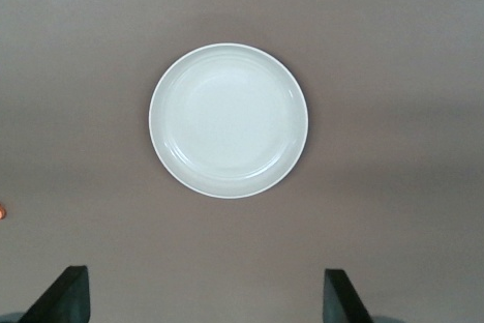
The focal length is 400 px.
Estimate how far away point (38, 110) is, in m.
0.536
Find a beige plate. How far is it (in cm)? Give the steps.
Position in the image: (227, 120)
Opposite edges: (148, 121), (308, 121)
Apparent span = 308 - 148 = 160 px
Physical span ≈ 20.0 cm
Distance = focal length · physical span / apparent span = 400 · 20.0 / 160 = 50.0 cm
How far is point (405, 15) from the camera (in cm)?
47.5
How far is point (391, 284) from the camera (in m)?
0.566
